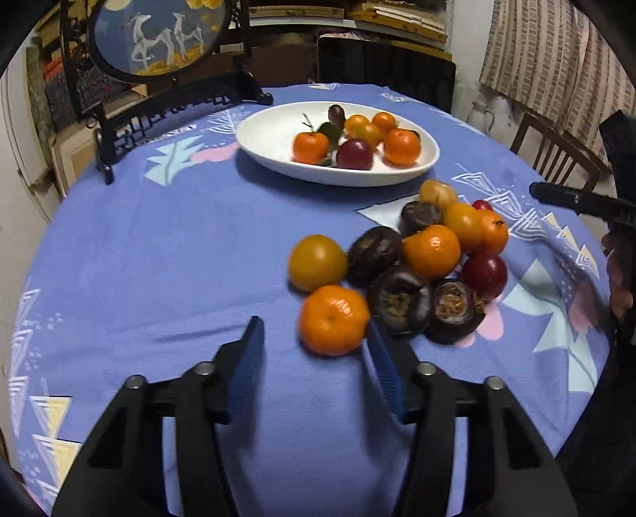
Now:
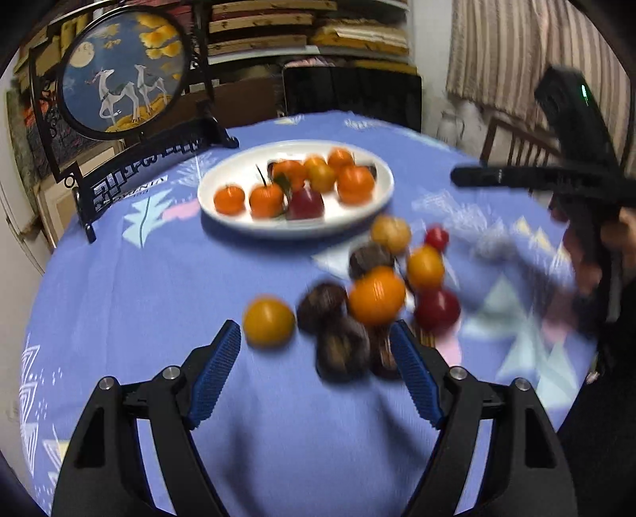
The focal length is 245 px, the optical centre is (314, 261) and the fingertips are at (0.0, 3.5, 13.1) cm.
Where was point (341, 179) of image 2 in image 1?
[388, 139]
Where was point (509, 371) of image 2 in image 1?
[544, 348]
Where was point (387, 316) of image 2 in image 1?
[445, 271]
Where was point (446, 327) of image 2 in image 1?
[496, 291]
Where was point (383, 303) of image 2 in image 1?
[443, 257]
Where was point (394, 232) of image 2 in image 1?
[444, 196]
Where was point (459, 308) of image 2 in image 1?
[507, 277]
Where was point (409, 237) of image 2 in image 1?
[457, 203]
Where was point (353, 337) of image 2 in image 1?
[412, 287]
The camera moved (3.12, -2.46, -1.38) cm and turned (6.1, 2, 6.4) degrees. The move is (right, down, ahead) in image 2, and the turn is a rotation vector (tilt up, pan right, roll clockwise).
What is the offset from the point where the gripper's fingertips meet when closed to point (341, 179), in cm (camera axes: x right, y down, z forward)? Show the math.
Same point in image 1: (388, 139)
Lens distortion: too large to triangulate
Depth ~ 28.0 cm
Right of the camera ~ 3.2 cm
Down from the camera ~ -9.9 cm
Offset = (right, down, depth) - fingertips = (3.2, -9.9, 28.0) - (0.0, 3.5, 13.1) = (3.2, -13.4, 14.9) cm
Would closing now pinch that exact spot? no
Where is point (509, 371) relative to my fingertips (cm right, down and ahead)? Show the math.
Same point in image 1: (544, 348)
Lens distortion: too large to triangulate
Depth ~ 12.4 cm
Right of the camera ~ 14.4 cm
Down from the camera ~ 8.1 cm
Offset = (right, down, depth) - fingertips = (14.4, 8.1, 12.4) - (0.0, 3.5, 13.1) = (14.4, 4.6, -0.7) cm
Would closing now pinch that exact spot? no
